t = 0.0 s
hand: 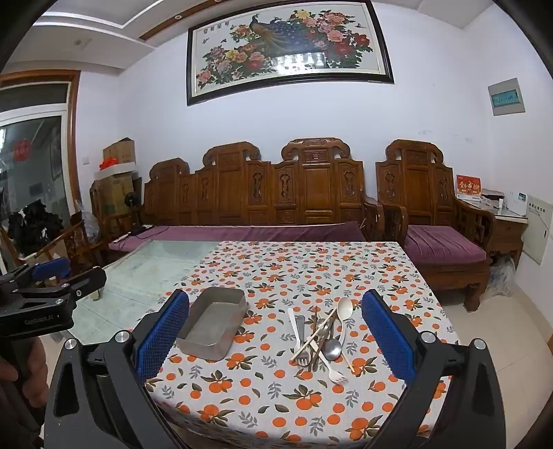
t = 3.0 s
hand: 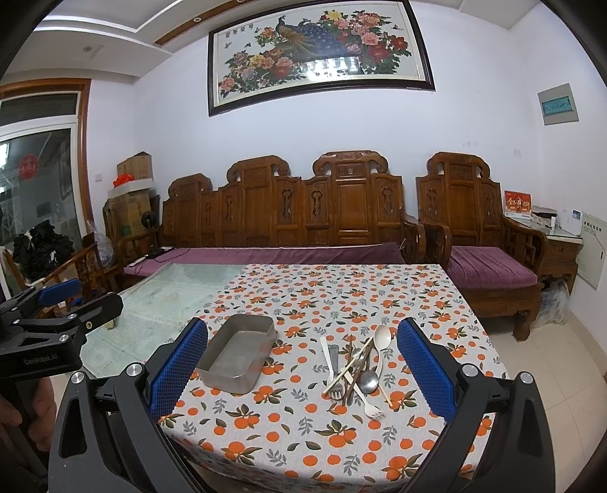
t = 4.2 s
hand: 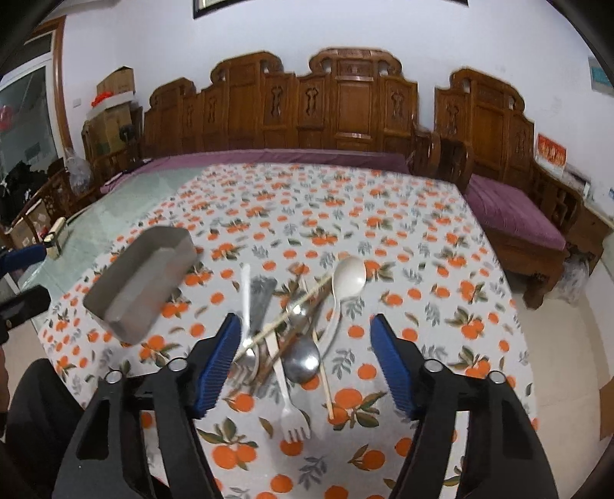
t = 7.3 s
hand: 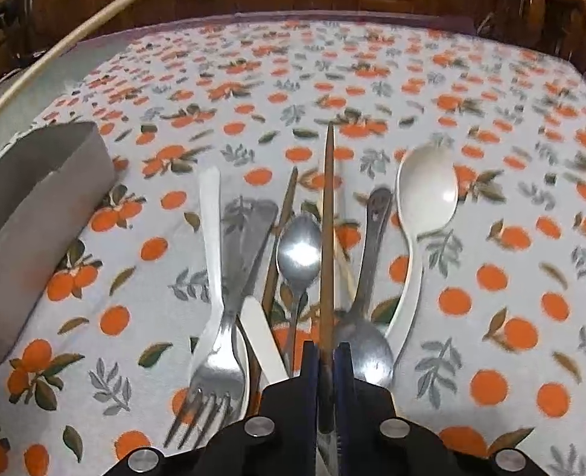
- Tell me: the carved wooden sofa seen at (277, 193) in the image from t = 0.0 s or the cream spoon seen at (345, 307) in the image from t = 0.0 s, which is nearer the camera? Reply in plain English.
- The cream spoon is nearer.
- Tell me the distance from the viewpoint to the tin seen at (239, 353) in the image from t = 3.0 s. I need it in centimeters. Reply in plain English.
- Somewhere near 50.2 centimeters.
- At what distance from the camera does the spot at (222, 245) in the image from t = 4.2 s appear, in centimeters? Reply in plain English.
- The spot at (222, 245) in the image from t = 4.2 s sits about 41.0 centimeters away.
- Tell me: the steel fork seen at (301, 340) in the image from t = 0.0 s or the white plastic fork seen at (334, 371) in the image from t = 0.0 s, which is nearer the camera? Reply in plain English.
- Looks like the white plastic fork.
